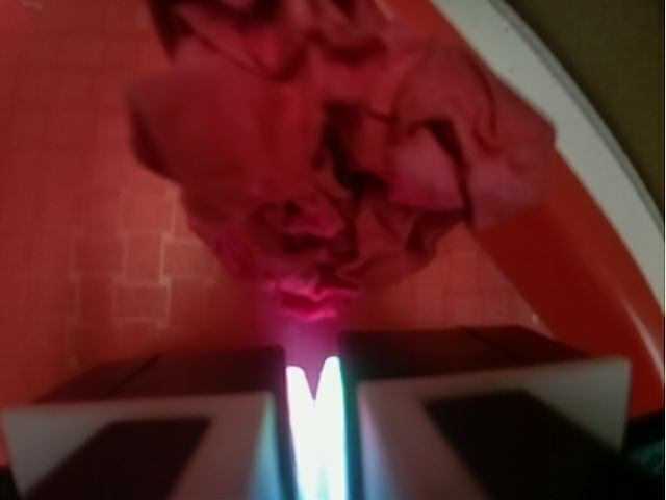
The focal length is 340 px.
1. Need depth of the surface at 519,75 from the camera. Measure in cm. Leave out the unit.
8.6
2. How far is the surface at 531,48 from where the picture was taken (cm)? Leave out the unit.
8.7
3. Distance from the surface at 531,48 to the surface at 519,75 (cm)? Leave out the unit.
1.0
